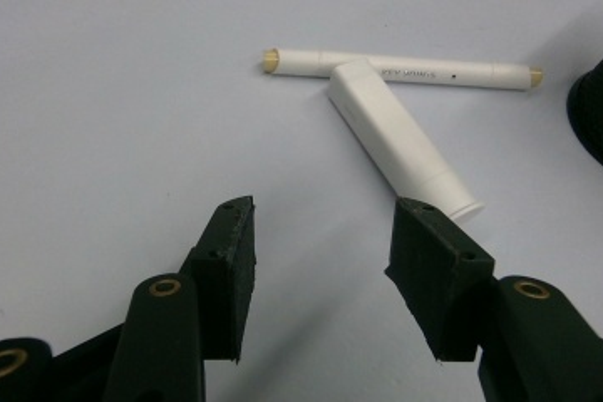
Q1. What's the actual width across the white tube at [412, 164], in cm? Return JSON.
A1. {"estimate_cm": 2.3}

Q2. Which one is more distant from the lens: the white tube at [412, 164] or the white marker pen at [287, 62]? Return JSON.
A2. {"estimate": "white marker pen"}

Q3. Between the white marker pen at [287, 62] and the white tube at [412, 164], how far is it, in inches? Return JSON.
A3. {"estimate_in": 3.3}

